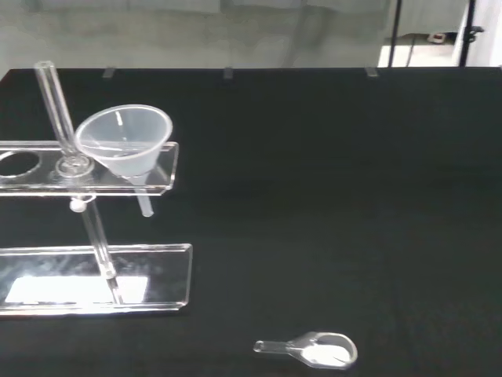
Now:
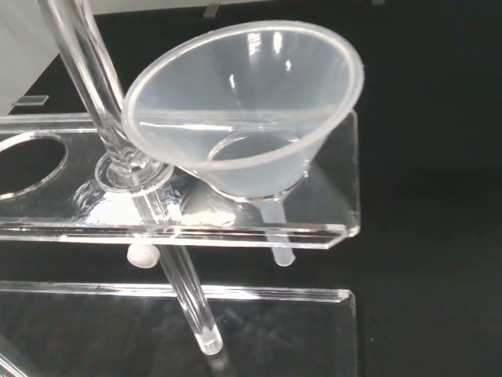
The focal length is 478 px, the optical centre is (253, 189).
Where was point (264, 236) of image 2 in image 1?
[134, 190]
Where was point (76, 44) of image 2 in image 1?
[57, 112]
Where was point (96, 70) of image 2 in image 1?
[63, 122]
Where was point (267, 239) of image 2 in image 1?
[135, 191]
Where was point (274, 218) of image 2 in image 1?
[138, 184]
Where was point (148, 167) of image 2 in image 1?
[81, 165]
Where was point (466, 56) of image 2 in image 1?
[275, 116]
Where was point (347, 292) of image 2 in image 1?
[189, 245]
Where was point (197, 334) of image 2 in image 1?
[100, 264]
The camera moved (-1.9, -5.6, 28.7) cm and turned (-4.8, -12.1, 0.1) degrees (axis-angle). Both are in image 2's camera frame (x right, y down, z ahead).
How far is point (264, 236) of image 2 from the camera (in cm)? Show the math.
Match in image 1: (134, 190)
Lens distortion: small
Without the rotation = (134, 190) rotated by (4.8, 12.1, -0.1) degrees = (237, 150)
Disparity in y = 150 - 236 = -86 px
Pixels from centre = 150 - 189 = -39 px
Depth = (focal length * move down - pixels from centre * move ahead) / disparity = (478 * (-5.6) - (-39) * 28.7) / (-86) = (-2676.8 - (-1119.3)) / (-86) = -1557.5 / (-86) = 18.1 cm
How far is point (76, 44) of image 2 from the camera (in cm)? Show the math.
Match in image 1: (57, 112)
Lens distortion: small
Without the rotation = (57, 112) rotated by (4.8, 12.1, -0.1) degrees = (165, 76)
Disparity in x = 165 - 76 = 89 px
Pixels from centre = 165 - 253 = -88 px
Depth = (focal length * move right - pixels from centre * move ahead) / disparity = (478 * (-1.9) - (-88) * 28.7) / 89 = (-908.2 - (-2525.6)) / 89 = 1617.4 / 89 = 18.2 cm
